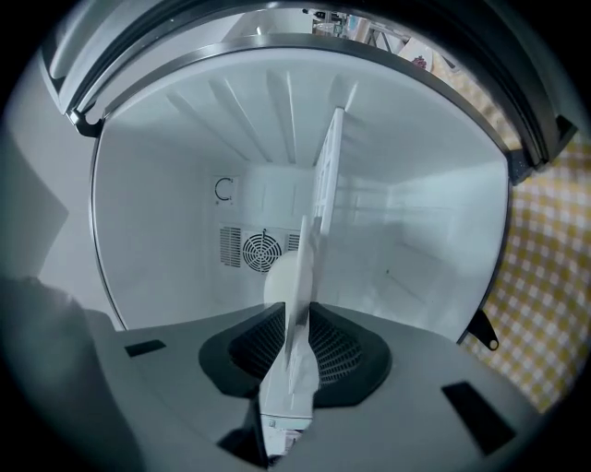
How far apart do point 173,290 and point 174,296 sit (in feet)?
0.037

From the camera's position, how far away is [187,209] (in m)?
0.212

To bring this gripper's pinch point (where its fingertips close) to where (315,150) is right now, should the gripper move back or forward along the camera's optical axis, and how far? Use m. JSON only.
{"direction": "forward", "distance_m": 0.055}

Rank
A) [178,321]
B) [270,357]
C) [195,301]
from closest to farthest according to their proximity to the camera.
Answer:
[270,357], [178,321], [195,301]

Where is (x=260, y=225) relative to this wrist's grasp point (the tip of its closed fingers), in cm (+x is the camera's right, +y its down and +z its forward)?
(-6.1, -7.3, 16.1)

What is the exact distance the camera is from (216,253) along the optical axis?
28.4 cm

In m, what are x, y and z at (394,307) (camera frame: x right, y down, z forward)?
(0.174, 0.127, 0.200)

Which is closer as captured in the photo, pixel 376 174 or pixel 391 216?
pixel 376 174

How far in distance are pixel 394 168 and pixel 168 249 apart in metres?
0.367

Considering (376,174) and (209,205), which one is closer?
(376,174)

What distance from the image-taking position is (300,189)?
0.823 feet

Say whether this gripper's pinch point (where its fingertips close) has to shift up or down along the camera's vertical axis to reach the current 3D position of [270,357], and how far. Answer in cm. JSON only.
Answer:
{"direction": "down", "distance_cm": 2.9}

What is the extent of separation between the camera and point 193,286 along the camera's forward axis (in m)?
0.243

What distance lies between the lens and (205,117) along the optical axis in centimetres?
9.2

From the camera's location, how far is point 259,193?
25.6 centimetres

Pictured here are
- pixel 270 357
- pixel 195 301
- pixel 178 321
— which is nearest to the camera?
pixel 270 357

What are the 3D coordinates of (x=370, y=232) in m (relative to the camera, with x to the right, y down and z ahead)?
(0.151, -0.006, 0.261)

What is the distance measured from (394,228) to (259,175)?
27.6cm

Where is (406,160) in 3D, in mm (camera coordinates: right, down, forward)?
(135, -91, 131)

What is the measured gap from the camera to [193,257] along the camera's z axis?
242mm

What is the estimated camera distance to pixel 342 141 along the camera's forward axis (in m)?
0.125

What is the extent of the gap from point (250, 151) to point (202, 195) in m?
0.141

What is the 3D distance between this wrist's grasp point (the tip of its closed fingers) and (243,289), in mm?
232

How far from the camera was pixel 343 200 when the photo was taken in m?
0.252

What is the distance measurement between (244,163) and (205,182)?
89 millimetres

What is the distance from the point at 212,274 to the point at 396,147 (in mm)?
393
